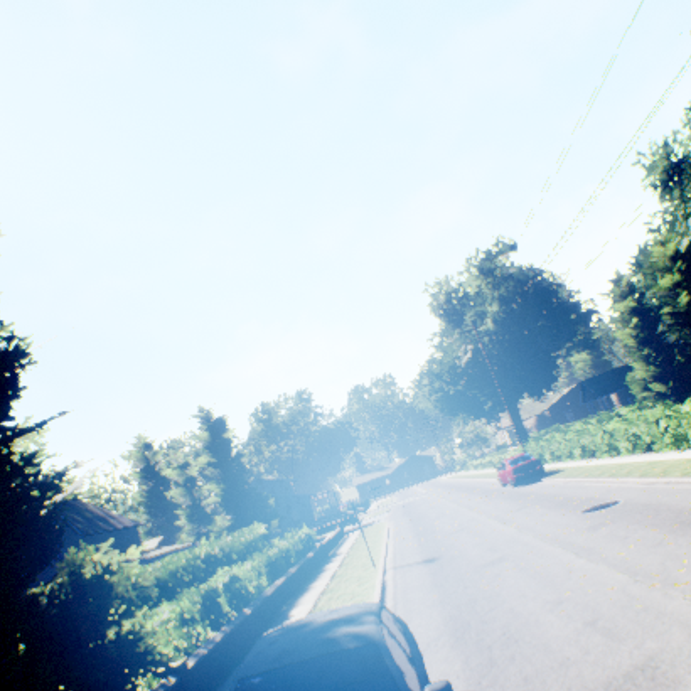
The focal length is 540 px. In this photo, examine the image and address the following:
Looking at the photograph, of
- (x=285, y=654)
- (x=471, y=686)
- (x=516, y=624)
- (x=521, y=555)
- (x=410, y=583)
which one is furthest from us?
(x=410, y=583)

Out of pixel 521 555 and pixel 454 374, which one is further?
pixel 454 374

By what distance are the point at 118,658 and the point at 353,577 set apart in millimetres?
11020

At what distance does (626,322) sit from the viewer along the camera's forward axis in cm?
4453

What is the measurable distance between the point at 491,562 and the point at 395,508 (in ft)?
134

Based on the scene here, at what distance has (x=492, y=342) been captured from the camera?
193ft

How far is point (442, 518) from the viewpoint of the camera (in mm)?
27192

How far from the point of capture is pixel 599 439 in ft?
89.2

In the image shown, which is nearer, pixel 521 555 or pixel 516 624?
pixel 516 624

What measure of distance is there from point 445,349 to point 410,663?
63.5 m

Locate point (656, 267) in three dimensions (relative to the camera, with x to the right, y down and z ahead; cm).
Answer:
(2540, -602, 4547)

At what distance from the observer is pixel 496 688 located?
6009mm

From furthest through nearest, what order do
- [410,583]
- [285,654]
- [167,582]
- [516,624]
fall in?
[167,582], [410,583], [516,624], [285,654]

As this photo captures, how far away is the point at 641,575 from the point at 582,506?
8.63 metres

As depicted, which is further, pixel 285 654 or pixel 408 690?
pixel 285 654

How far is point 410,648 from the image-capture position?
523cm

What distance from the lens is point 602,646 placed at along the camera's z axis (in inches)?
243

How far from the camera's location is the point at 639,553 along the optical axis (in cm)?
939

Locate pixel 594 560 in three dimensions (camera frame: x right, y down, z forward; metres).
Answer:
(4.81, 4.18, 9.96)

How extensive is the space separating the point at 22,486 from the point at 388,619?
19.4ft

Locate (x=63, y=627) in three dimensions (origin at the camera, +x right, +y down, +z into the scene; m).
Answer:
(-4.01, 4.03, 7.16)

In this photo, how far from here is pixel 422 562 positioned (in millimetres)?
16405

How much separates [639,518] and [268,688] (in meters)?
11.0
